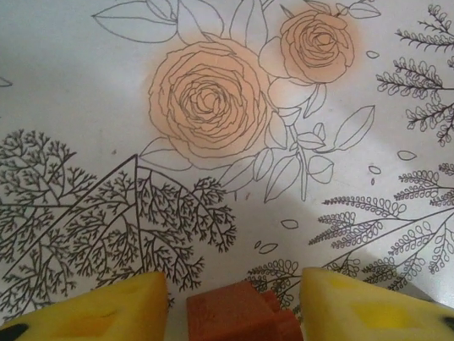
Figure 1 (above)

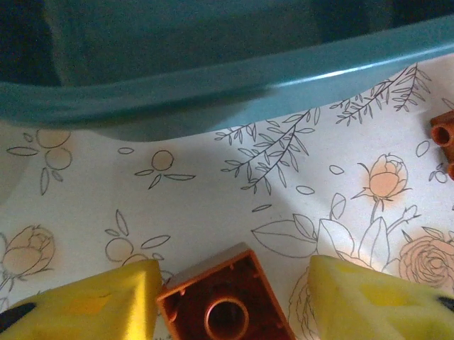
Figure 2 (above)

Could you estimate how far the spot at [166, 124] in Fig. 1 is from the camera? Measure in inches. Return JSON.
{"estimate_in": 4.0}
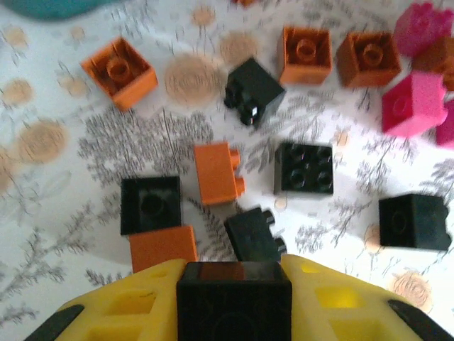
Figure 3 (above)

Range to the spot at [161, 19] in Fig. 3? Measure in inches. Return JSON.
{"estimate_in": 8.0}
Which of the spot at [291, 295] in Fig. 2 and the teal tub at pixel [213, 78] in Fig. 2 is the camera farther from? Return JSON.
{"estimate": "spot at [291, 295] in Fig. 2"}
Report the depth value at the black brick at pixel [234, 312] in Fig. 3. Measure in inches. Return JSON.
{"estimate_in": 2.8}
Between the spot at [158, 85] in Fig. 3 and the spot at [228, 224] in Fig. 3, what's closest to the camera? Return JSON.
{"estimate": "spot at [228, 224] in Fig. 3"}
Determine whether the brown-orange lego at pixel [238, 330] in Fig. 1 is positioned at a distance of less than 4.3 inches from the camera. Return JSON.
{"estimate": true}
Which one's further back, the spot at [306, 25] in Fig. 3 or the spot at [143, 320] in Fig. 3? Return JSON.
{"estimate": "spot at [306, 25] in Fig. 3"}
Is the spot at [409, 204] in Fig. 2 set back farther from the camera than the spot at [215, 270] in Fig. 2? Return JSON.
{"estimate": true}
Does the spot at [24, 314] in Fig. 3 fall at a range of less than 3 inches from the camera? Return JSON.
{"estimate": false}
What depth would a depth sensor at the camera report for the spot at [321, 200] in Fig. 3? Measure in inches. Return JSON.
{"estimate_in": 7.1}
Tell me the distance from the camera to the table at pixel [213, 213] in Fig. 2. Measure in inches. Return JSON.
{"estimate_in": 4.2}
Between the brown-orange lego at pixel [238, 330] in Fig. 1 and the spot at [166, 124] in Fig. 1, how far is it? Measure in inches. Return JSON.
{"estimate_in": 2.4}
